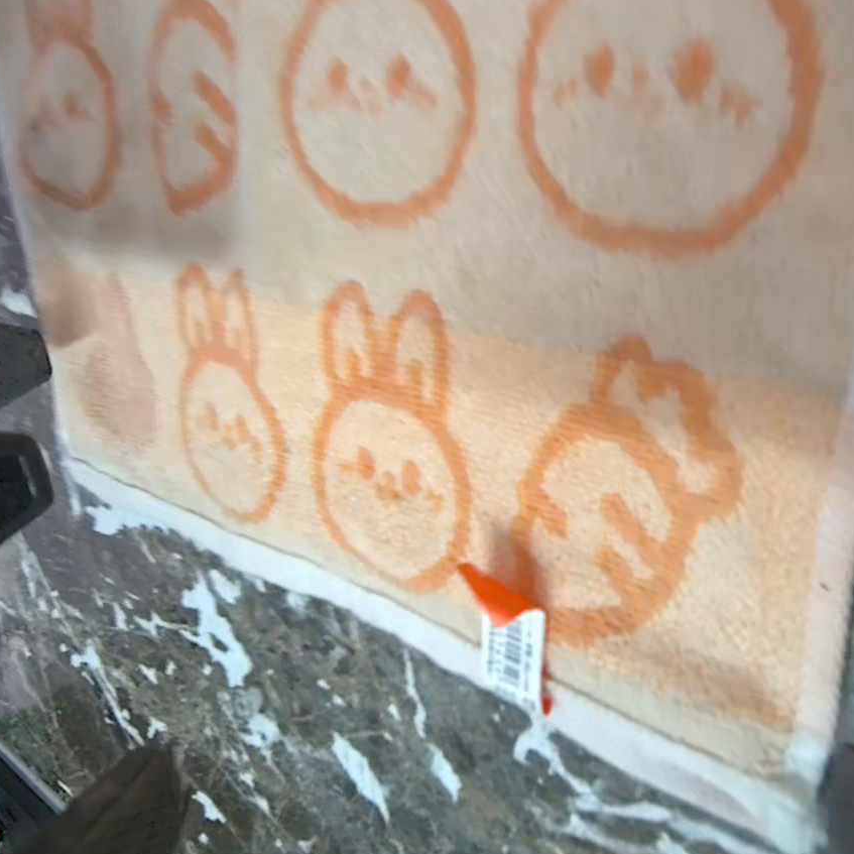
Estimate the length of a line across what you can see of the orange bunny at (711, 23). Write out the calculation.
Actual size ≈ 4.4 cm
Edge pixels: (530, 23), (814, 23)
Apparent size = 814 − 530 = 284 px
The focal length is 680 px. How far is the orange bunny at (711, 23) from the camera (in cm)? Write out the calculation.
Distance = focal length × actual size / apparent size = 680 × 4.4 / 284 = 10.5 cm
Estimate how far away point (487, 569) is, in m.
0.151
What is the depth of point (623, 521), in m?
0.131
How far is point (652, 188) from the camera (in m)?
0.113
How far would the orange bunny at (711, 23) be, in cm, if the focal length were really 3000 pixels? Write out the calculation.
Distance = focal length × actual size / apparent size = 3000 × 4.4 / 284 = 46.5 cm
